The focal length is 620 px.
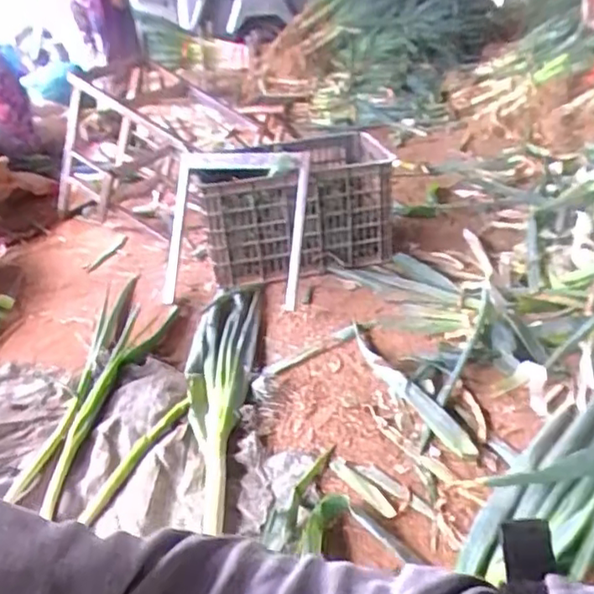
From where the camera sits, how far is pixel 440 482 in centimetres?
101.2

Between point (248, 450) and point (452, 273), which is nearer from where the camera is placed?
point (248, 450)

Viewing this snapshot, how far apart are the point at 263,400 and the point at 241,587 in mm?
980

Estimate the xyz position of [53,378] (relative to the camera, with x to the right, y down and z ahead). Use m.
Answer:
(-0.509, 0.171, 1.285)

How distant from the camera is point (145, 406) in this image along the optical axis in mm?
1214

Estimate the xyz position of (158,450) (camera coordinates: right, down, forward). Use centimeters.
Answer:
(-25.3, 27.9, 112.2)

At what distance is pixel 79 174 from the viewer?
2.026 m

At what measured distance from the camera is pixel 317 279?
1.685 m

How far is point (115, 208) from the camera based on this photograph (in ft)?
6.749

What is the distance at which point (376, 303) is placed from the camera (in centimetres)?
153.0

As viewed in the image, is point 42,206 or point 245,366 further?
point 42,206

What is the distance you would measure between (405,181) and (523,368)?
4.226 ft

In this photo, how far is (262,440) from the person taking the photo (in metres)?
1.148

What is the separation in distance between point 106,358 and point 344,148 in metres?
1.030

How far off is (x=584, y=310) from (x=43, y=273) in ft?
4.790

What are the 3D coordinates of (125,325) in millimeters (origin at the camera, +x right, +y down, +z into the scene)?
(-411, 69, 1474)

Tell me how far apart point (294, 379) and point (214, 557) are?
3.379ft

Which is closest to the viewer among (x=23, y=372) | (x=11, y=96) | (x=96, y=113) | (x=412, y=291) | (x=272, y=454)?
(x=272, y=454)

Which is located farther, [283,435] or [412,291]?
[412,291]

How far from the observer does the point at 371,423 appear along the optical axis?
1.168 meters

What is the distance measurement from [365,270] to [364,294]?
68mm

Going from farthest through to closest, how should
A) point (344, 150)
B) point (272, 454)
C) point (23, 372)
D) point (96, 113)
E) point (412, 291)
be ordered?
point (96, 113)
point (344, 150)
point (412, 291)
point (23, 372)
point (272, 454)

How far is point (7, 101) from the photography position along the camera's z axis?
7.649 feet
